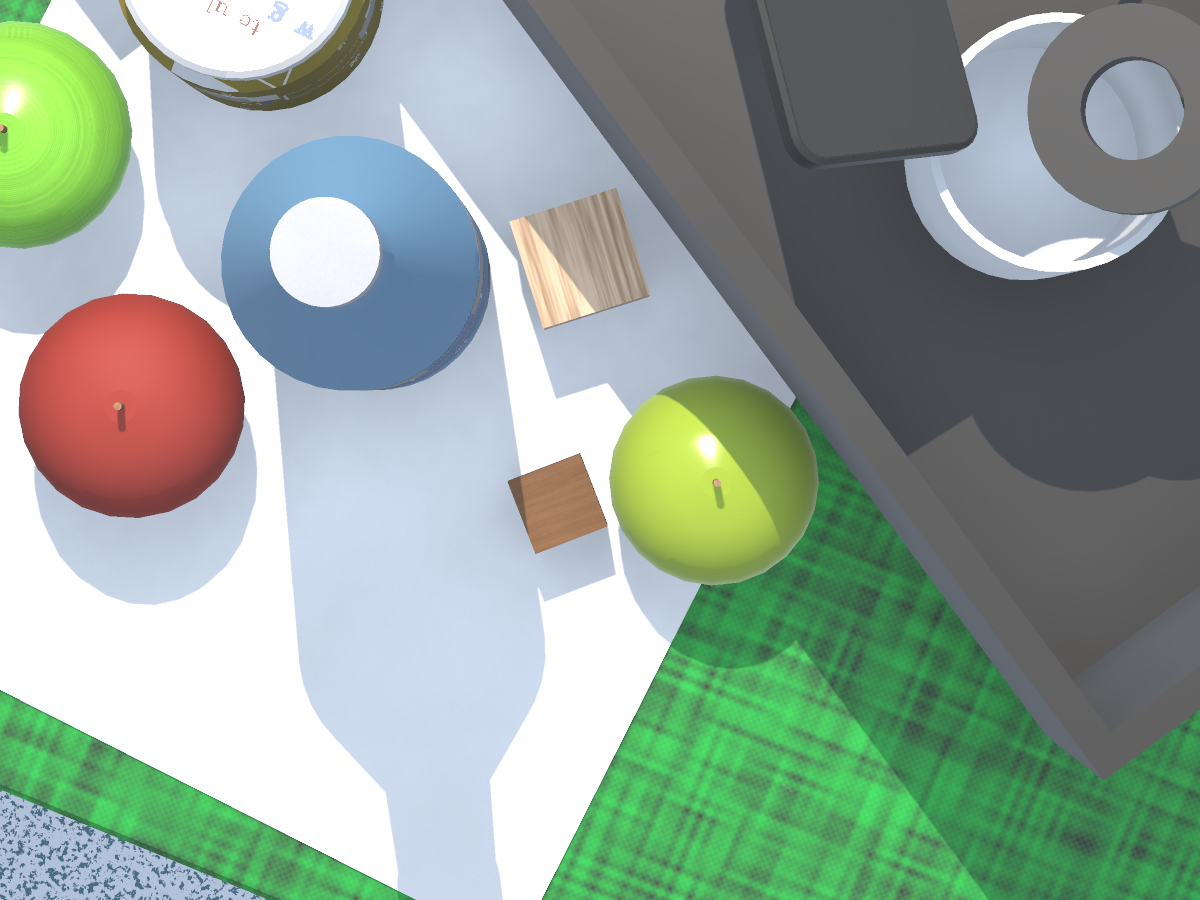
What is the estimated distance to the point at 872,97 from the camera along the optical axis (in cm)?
136.5

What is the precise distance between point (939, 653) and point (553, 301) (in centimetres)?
18.1

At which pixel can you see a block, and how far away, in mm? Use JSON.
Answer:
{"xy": [580, 258], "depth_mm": 1469}

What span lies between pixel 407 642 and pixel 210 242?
0.497ft

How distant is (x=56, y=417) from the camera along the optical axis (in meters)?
1.443

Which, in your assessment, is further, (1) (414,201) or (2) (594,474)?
(2) (594,474)

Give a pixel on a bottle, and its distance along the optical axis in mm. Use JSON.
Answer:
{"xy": [354, 266], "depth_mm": 1205}

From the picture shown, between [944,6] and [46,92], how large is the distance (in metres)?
0.293

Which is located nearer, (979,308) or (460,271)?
(460,271)

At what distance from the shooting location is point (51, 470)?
4.773ft

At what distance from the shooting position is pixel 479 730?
1508 mm

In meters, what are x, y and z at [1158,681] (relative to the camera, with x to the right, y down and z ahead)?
(0.172, 0.071, 1.367)

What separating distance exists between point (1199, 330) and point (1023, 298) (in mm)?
61

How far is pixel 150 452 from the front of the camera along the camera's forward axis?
1441 millimetres

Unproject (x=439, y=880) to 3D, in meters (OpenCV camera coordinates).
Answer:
(-0.055, 0.147, 1.509)

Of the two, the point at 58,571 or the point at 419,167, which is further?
the point at 58,571

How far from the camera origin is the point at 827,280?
150.3cm

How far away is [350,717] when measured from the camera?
4.948 ft

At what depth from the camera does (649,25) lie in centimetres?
150.2
